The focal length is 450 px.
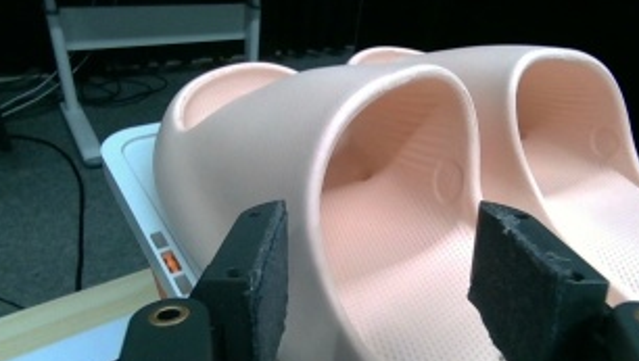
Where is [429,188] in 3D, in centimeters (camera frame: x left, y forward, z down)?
(-4.5, 18.4, 0.4)

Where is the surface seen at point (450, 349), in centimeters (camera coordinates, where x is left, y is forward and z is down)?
(-3.6, 12.2, 4.7)

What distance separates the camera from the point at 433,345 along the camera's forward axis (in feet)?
0.404

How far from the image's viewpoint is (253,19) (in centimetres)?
196.4

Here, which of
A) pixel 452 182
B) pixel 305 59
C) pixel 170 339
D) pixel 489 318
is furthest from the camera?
pixel 305 59

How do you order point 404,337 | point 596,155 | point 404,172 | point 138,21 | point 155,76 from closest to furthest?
point 404,337 → point 404,172 → point 596,155 → point 138,21 → point 155,76

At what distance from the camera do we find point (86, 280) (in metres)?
1.181

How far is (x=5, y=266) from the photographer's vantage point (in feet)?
3.884

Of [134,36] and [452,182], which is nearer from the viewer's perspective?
[452,182]

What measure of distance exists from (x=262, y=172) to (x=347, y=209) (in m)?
0.062

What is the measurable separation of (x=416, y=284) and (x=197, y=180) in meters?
0.086

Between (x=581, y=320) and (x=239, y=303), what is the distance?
0.174 ft

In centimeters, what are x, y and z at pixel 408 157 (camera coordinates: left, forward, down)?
(-3.9, 19.5, -1.0)

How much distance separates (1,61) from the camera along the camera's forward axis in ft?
5.956

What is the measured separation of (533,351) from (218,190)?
0.113 meters

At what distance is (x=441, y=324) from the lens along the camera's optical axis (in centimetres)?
13.0

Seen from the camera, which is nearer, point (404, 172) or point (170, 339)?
point (170, 339)

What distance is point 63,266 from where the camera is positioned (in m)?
1.208

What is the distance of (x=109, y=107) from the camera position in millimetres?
1856

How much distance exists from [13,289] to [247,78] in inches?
47.11

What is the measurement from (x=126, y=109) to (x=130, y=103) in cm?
5.6

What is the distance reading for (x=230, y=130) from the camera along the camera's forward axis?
0.532 feet

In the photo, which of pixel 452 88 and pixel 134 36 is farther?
pixel 134 36
